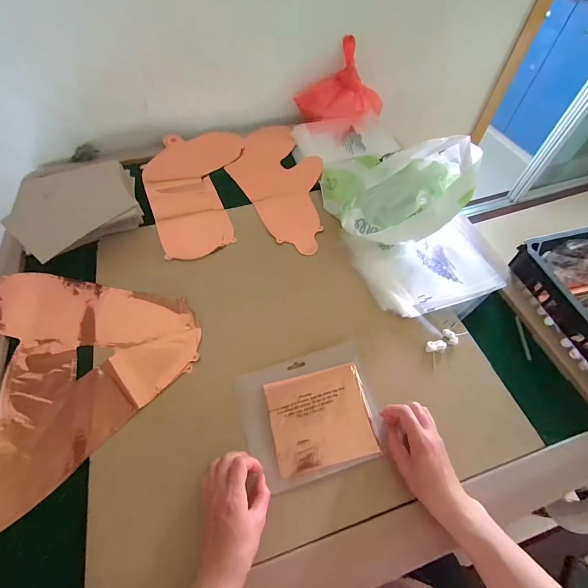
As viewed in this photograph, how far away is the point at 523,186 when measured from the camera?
1782mm

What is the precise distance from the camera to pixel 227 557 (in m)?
0.33

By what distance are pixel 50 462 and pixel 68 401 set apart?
0.08 m

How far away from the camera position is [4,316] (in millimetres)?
534

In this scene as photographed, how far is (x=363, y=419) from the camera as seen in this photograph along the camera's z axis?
1.443 feet

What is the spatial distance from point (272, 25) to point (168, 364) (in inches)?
32.01

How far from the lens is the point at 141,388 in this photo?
460 mm

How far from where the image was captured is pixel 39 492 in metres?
0.41

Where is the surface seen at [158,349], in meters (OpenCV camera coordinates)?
(-0.215, 0.089, 0.494)

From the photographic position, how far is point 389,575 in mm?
390

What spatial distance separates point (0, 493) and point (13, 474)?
0.075 feet

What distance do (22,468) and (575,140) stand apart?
2.44 meters

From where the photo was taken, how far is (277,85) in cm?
82.2

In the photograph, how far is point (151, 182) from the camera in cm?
72.6

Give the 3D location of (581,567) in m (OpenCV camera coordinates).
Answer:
(0.552, 0.526, 0.598)

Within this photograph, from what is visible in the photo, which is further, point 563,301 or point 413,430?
point 563,301

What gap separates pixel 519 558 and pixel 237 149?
88.3 centimetres

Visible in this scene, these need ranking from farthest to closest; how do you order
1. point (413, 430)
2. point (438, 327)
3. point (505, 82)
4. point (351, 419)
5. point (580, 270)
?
point (505, 82)
point (580, 270)
point (438, 327)
point (351, 419)
point (413, 430)

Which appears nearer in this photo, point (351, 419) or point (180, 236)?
point (351, 419)

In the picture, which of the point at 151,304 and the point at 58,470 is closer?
the point at 58,470

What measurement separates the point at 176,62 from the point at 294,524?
937mm

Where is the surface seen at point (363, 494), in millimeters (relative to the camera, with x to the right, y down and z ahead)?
(89, 258, 400)

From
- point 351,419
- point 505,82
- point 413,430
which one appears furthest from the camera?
point 505,82
